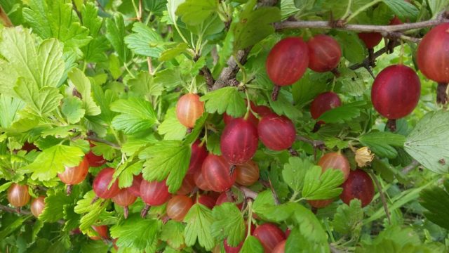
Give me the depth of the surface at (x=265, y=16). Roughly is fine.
The depth is 197 millimeters.
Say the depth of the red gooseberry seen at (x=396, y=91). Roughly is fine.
Roughly 200 millimeters.
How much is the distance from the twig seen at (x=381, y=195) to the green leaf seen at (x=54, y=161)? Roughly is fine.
Approximately 165 millimeters.
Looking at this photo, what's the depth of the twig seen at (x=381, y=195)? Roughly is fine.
I'd estimate 255 millimeters.
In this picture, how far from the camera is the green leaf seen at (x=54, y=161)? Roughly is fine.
I'd estimate 234 millimeters.
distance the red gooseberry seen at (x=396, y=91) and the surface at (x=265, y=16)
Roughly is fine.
I'd say 61 millimeters.
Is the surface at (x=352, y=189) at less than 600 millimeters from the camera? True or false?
True
